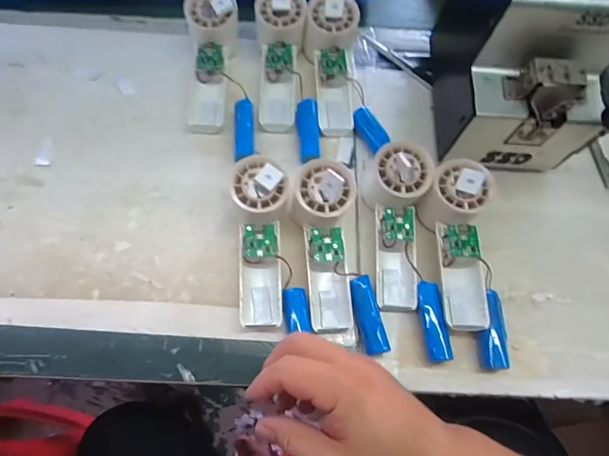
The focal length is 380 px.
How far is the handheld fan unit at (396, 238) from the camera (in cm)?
35.8
